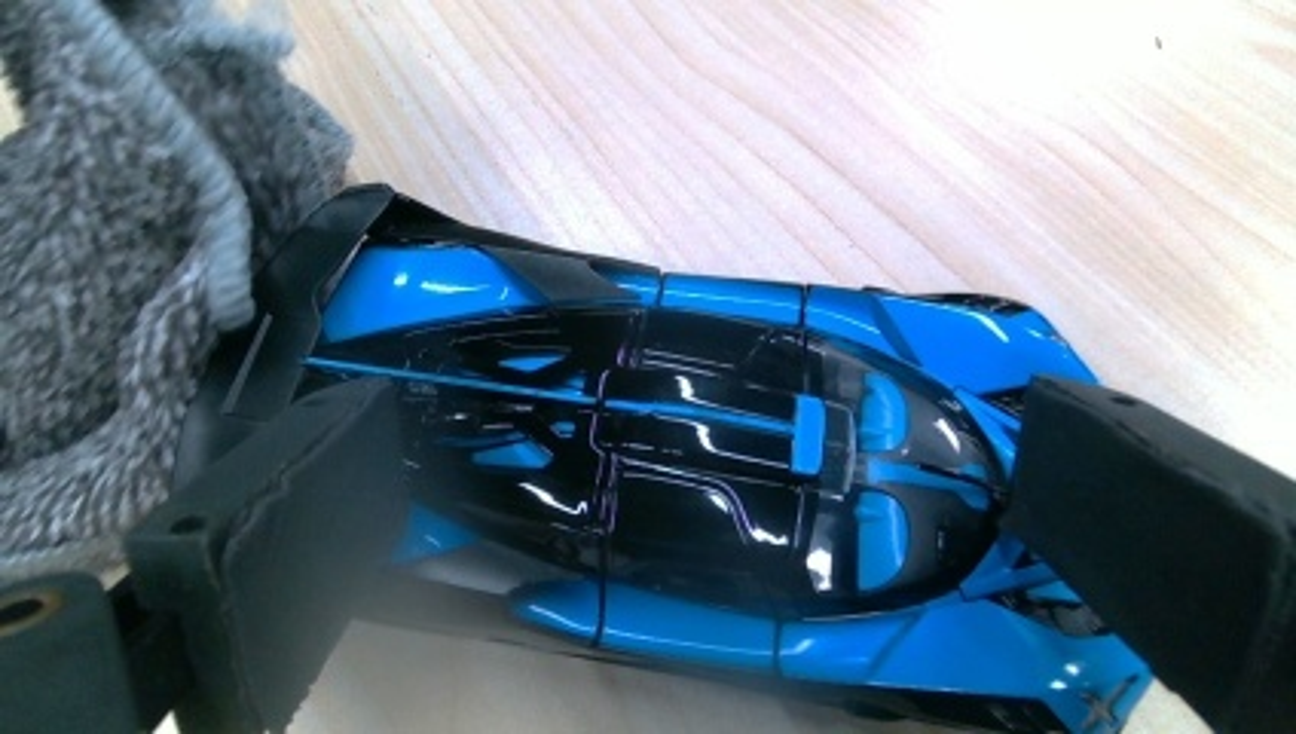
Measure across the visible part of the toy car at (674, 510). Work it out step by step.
Physical span ≈ 6.1 cm
Endpoints: (648, 659), (716, 280)
Span in pixels = √((716 - 648)² + (659 - 280)²) = 385 px
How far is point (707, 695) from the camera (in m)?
0.108
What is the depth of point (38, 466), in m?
0.105
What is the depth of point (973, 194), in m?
0.153
